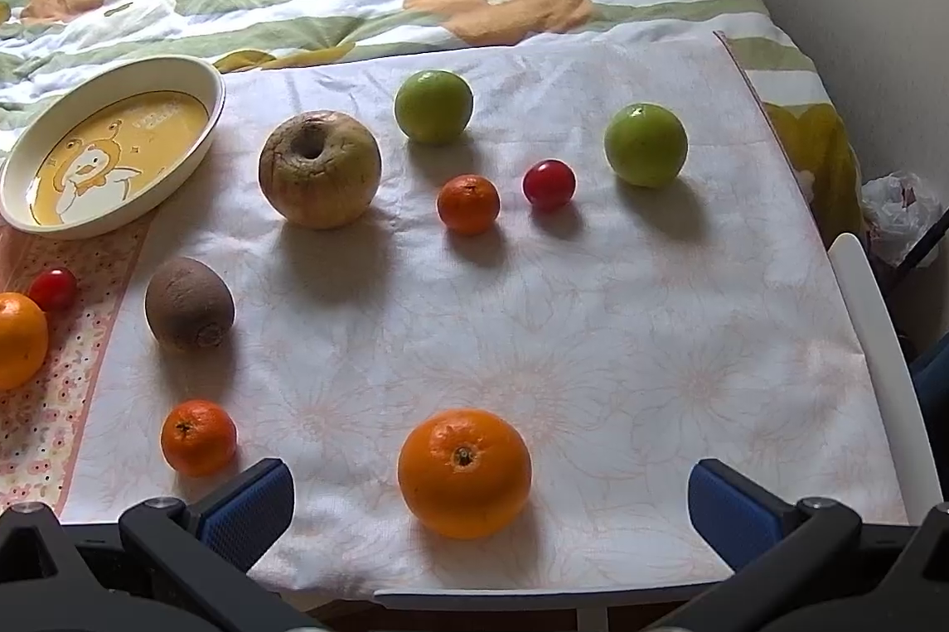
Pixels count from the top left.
Question: Using the kiwi as the anchor, say whether the large orange at [467, 473] is right or left of it in the image.
Answer: Right

Question: Assess: is the large orange at [467, 473] too wide for a finger spread of 25 mm?
Answer: Yep

Question: Tell me whether the white cloth at [641, 335] is left or right of the cream plate at [121, 140] in the image.
Answer: Right

Question: The large orange at [467, 473] stays where it is. Does the cream plate at [121, 140] need to move up or down in the image to get there?
Answer: Down

